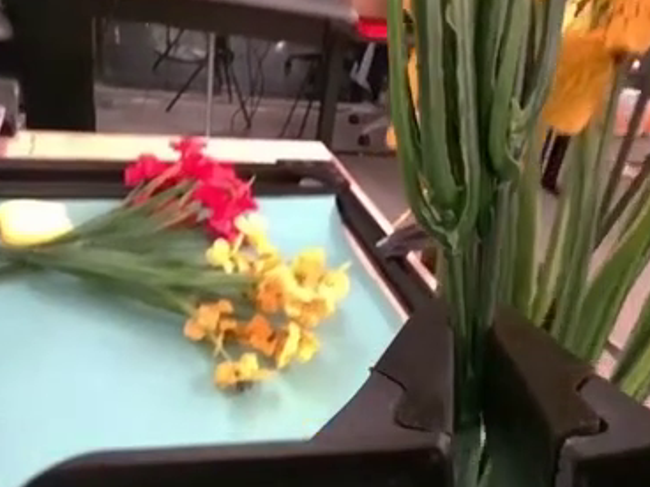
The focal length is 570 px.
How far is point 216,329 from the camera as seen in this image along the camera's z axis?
13.99 inches

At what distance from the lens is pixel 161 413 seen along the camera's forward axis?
0.319m

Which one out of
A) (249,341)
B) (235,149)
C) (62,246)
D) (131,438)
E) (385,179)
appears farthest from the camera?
(385,179)

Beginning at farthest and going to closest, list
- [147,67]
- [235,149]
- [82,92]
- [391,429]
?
[147,67] > [82,92] > [235,149] > [391,429]

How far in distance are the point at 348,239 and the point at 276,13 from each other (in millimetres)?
426

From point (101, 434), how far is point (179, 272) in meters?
0.110

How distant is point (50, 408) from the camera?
316mm

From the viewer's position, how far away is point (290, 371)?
35.5cm

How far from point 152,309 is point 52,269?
7.6cm

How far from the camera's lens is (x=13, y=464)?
286 millimetres

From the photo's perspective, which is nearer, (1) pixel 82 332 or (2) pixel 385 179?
(1) pixel 82 332

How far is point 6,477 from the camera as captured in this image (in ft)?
0.921

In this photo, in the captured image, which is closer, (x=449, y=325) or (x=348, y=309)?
(x=449, y=325)

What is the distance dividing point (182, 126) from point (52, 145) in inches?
93.99

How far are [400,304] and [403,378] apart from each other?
35.8cm

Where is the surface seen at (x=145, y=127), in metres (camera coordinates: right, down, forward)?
(-0.808, -0.538, 2.805)

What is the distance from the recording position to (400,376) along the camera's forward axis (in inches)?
2.87

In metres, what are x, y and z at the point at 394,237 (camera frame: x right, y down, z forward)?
(0.057, -0.005, 0.457)

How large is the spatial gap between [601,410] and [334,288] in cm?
30.6

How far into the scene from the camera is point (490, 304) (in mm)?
94

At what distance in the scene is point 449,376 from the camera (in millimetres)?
72

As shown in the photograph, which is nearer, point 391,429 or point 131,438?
point 391,429

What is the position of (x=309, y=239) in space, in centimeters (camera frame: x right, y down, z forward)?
(-1.0, -0.4, 49.4)
